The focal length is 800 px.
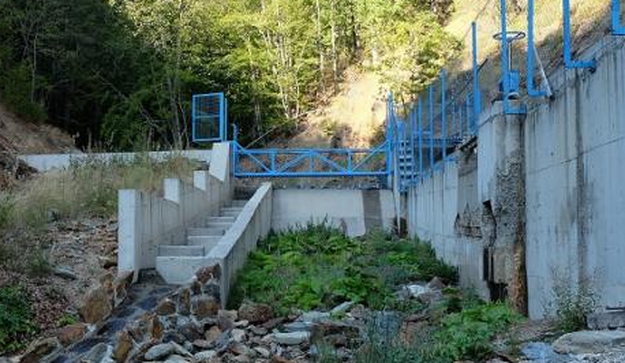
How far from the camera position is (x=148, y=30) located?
88.6ft

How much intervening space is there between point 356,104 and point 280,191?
30.5 feet

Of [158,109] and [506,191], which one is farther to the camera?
[158,109]

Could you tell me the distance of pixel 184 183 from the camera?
13.0 meters

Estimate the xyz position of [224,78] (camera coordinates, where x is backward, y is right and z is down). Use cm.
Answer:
(-2925, -324, -378)

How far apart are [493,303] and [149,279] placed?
4.17 metres

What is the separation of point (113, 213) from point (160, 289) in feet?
7.78

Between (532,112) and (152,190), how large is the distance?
207 inches

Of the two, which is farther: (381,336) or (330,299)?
(330,299)

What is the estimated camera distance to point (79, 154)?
625 inches

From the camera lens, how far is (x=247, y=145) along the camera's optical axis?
97.9ft

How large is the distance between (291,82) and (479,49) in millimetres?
8522

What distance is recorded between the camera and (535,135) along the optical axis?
29.0 feet

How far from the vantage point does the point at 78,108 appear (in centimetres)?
2819

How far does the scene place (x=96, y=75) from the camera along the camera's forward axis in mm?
26920

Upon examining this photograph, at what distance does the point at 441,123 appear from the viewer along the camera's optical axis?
14.8 m

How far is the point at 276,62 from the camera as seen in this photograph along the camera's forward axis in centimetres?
2997

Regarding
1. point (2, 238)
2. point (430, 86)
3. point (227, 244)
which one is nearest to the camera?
point (2, 238)

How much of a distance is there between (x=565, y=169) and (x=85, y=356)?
188 inches

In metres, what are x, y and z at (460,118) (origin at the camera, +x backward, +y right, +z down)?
(-13.59, 2.41, -1.04)

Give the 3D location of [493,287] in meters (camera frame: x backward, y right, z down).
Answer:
(-10.00, 2.17, 1.28)

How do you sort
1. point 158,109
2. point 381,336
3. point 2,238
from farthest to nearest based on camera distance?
point 158,109
point 2,238
point 381,336

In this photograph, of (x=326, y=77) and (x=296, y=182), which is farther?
(x=326, y=77)
